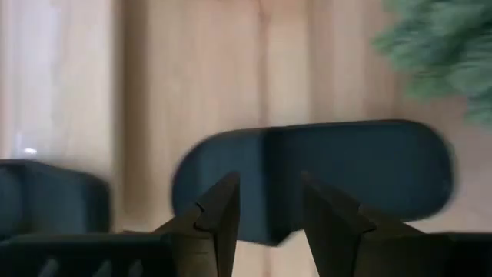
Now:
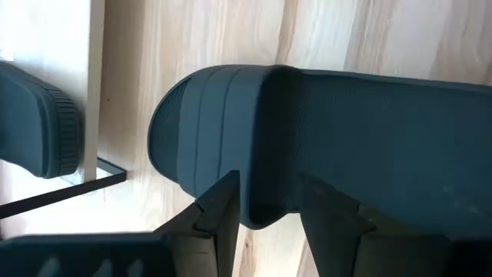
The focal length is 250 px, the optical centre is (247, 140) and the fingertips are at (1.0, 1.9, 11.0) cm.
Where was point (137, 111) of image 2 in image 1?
[153, 181]
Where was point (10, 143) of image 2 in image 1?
[40, 226]
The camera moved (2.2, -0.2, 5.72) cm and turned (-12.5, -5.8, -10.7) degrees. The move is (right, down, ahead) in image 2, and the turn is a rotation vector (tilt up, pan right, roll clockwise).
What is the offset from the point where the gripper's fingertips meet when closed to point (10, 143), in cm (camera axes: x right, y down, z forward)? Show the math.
Same point in image 1: (40, 226)
Lens distortion: small
Without the rotation = (40, 226) rotated by (12.5, 5.8, 10.7) degrees = (79, 132)
Shift in x = 79 − 10 = 69 px
Pixels from centre = 79 − 247 = -168 px
Depth = (focal length × move right − pixels from centre × move ahead) ÷ shift = (250 × 2.2 − (-168) × 5.72) ÷ 69 = (550 − (-960.96)) ÷ 69 = 1510.96 ÷ 69 = 21.9 cm
Right of the camera ≈ -21.1 cm
Down from the camera ≈ 0.2 cm
From the fingertips = (right, down, depth) − fingertips = (-21.1, 0.2, 21.9) − (1.0, 1.9, 11.0) = (-22.1, -1.7, 10.9) cm
Between the fingers? no
